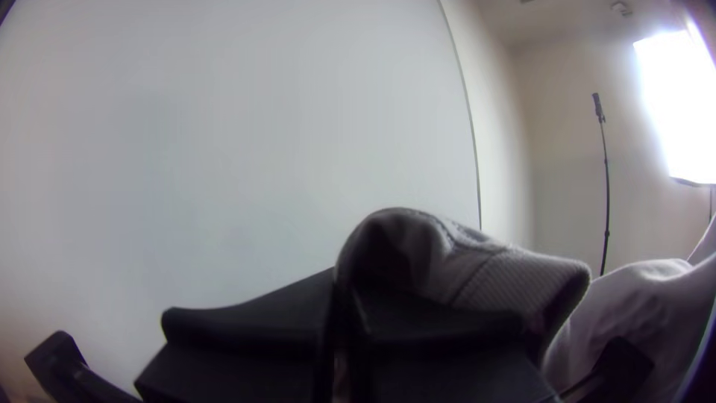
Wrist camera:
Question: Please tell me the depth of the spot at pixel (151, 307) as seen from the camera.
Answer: 313mm or so.

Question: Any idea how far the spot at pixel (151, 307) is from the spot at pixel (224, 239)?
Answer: 179mm or so.

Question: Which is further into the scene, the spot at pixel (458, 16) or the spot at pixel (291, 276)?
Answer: The spot at pixel (458, 16) is further.

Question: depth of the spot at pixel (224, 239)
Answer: Close to 395mm.

